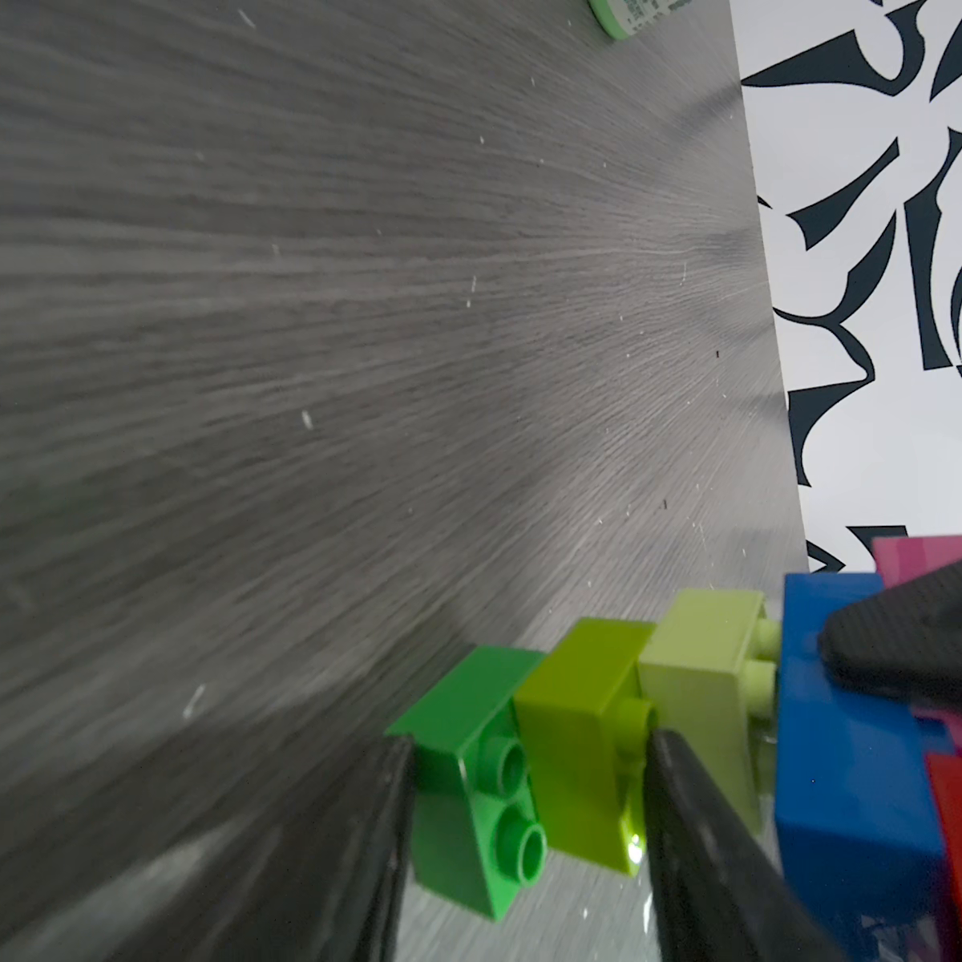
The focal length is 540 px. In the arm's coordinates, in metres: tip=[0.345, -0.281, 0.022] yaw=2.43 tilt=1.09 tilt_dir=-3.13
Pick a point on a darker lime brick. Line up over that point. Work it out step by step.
Darker lime brick: pixel (582, 750)
Going straight down, the gripper lands at: (511, 768)
Offset right in the picture ≈ -0.006 m (measured in the arm's xy plane; from this camera angle, the point appears right of the landing spot)
Offset up in the picture ≈ 0.007 m
Picture right, in the arm's axes = (cos(yaw), sin(yaw)) = (cos(2.43), sin(2.43)) = (-0.757, 0.653)
Picture up, in the arm's axes = (-sin(yaw), cos(yaw)) = (-0.653, -0.757)
Move = offset right × picture right + offset up × picture up = -0.006 × (-0.757, 0.653) + 0.007 × (-0.653, -0.757) = (0.000, -0.009) m
New position = tip + move = (0.345, -0.281) + (0.000, -0.009) = (0.345, -0.290) m
Distance to move = √(0.000² + (-0.009)²) = 0.009 m
Lined up before moving (within 0.02 m)? 0.009 < 0.02, so yes
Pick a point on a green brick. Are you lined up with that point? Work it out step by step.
Green brick: pixel (474, 800)
Going straight down, the gripper lands at: (511, 768)
Offset right in the picture ≈ -0.016 m
Offset up in the picture ≈ 0.000 m
Picture right, in the arm's axes = (cos(yaw), sin(yaw)) = (cos(2.43), sin(2.43)) = (-0.757, 0.653)
Picture up, in the arm's axes = (-sin(yaw), cos(yaw)) = (-0.653, -0.757)
Move = offset right × picture right + offset up × picture up = -0.016 × (-0.757, 0.653) + 0.000 × (-0.653, -0.757) = (0.012, -0.010) m
New position = tip + move = (0.345, -0.281) + (0.012, -0.010) = (0.357, -0.291) m
Distance to move = √(0.012² + (-0.010)²) = 0.016 m
Lined up (within 0.02 m)? 0.016 < 0.02, so yes
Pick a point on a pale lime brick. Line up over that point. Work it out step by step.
Pale lime brick: pixel (706, 666)
Going straight down, the gripper lands at: (511, 768)
Offset right in the picture ≈ 0.006 m
Offset up in the picture ≈ 0.019 m
Picture right, in the arm's axes = (cos(yaw), sin(yaw)) = (cos(2.43), sin(2.43)) = (-0.757, 0.653)
Picture up, in the arm's axes = (-sin(yaw), cos(yaw)) = (-0.653, -0.757)
Move = offset right × picture right + offset up × picture up = 0.006 × (-0.757, 0.653) + 0.019 × (-0.653, -0.757) = (-0.017, -0.010) m
New position = tip + move = (0.345, -0.281) + (-0.017, -0.010) = (0.328, -0.291) m
Distance to move = √((-0.017)² + (-0.010)²) = 0.01972 m
Lined up before moving (within 0.02 m)? 0.01972 < 0.02, so yes
